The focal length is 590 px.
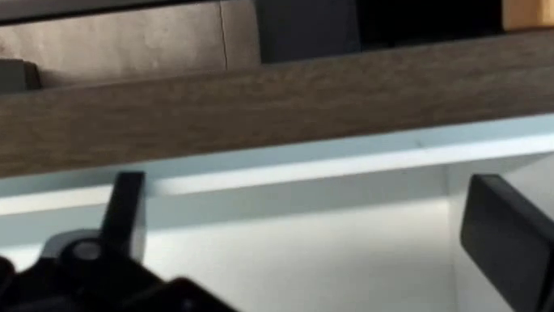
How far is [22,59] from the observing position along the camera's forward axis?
87.6cm

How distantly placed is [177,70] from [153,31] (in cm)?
7.2

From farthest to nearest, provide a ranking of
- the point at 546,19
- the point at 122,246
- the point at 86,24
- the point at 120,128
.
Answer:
the point at 86,24 → the point at 546,19 → the point at 120,128 → the point at 122,246

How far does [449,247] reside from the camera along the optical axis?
22.6 cm

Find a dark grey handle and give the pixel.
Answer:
(41, 5)

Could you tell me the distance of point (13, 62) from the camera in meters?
0.765

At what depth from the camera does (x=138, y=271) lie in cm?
10.5

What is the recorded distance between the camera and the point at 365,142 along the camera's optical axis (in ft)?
0.544

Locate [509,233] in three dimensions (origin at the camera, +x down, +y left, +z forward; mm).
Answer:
(18, -53, 147)

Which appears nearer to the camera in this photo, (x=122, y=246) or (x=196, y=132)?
(x=122, y=246)

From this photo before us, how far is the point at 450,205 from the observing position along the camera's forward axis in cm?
22.3

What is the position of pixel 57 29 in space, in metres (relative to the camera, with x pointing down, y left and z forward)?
(-0.196, 0.339, 0.877)

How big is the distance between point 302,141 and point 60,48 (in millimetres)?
811

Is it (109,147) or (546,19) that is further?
(546,19)

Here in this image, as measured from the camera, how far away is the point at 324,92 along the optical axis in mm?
164

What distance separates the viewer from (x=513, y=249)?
14.5cm
